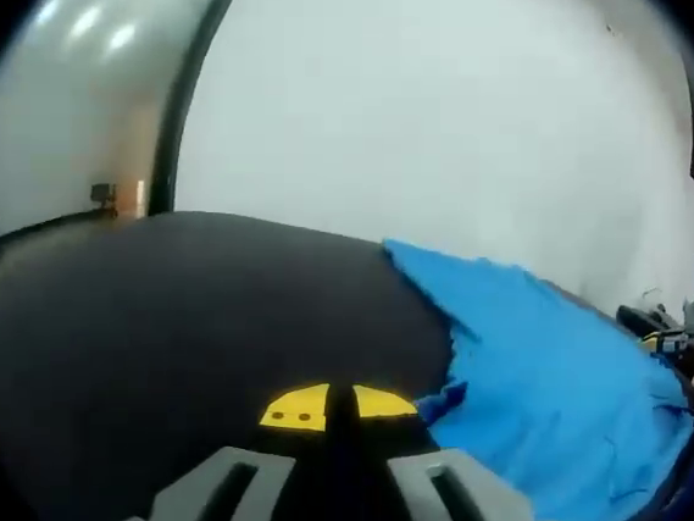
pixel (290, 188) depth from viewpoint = 60.6 centimetres
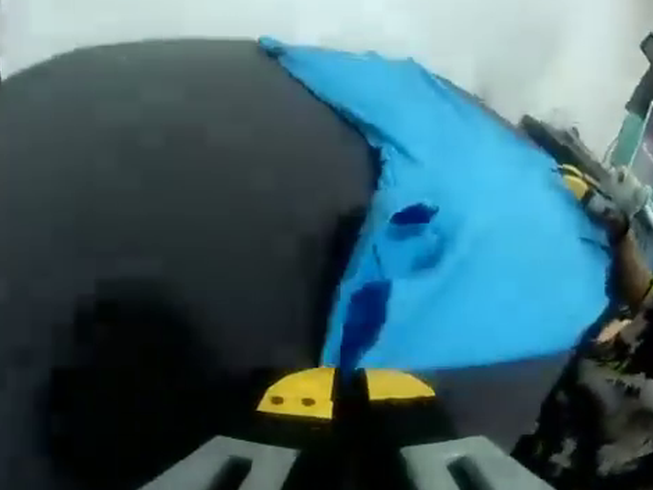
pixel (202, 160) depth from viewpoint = 18.7 centimetres
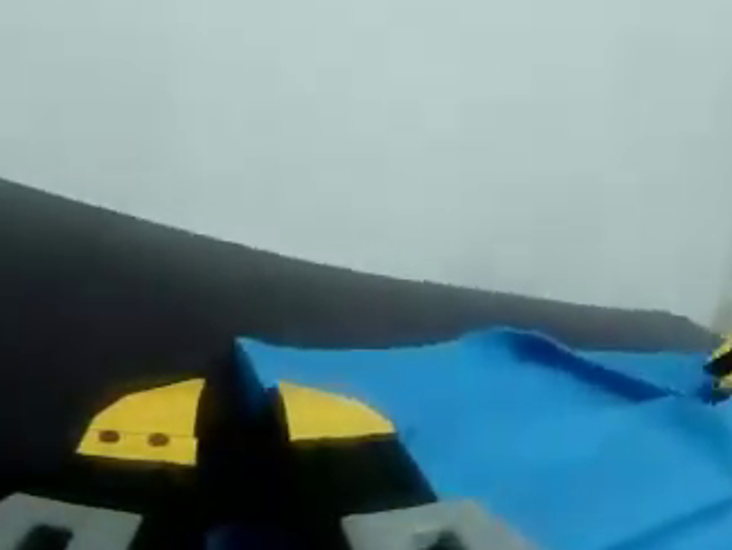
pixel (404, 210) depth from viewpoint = 38.6 centimetres
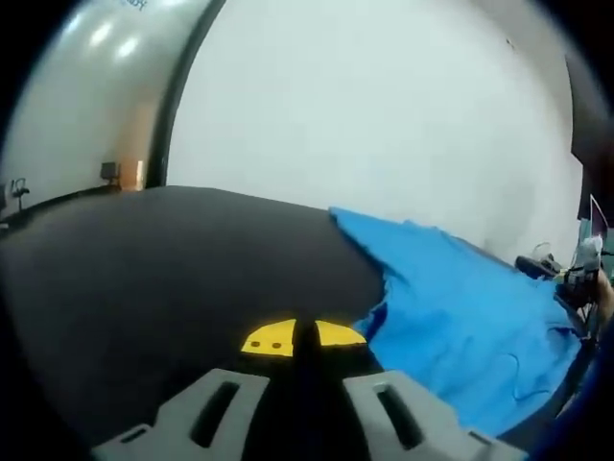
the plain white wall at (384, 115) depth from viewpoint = 56.8 centimetres
